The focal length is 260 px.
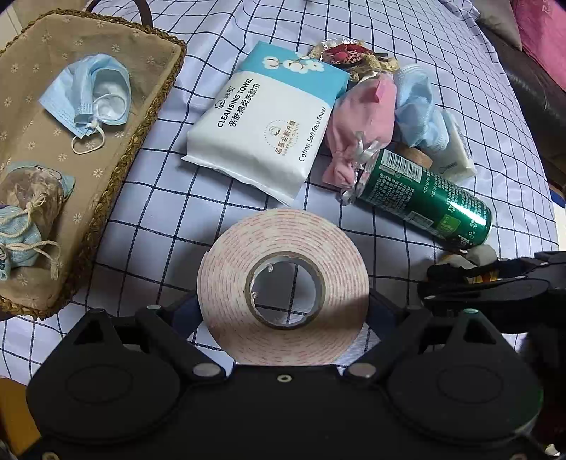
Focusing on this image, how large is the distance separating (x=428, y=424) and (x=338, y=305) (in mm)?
86

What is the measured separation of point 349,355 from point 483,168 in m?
0.268

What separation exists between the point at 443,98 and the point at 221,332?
364 millimetres

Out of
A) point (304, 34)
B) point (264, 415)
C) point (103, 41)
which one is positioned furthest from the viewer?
point (304, 34)

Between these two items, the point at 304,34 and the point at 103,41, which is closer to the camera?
the point at 103,41

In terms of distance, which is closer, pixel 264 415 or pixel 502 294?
pixel 264 415

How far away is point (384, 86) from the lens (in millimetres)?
187

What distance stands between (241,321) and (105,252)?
0.471 ft

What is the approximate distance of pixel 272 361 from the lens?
0.115 m

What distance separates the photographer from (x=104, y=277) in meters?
0.175

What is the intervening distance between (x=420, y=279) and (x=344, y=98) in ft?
0.563

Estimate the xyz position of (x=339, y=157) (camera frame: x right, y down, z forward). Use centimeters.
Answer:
(4.4, -6.0, 20.7)

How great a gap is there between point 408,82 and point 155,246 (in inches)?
10.12

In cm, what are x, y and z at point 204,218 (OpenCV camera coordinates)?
(-6.6, -1.0, 20.8)

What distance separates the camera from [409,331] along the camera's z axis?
0.076 metres

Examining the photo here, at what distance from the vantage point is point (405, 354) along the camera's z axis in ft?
0.217

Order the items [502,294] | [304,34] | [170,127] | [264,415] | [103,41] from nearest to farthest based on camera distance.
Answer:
[264,415] < [502,294] < [103,41] < [170,127] < [304,34]

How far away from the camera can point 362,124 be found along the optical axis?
19.2 centimetres

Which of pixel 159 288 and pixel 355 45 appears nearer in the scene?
pixel 159 288

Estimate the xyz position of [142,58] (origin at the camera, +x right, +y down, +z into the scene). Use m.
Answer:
(-0.121, -0.146, 0.165)

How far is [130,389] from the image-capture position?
46 mm

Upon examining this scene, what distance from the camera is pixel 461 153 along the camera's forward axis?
0.202m

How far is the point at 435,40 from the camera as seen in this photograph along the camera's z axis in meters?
0.310
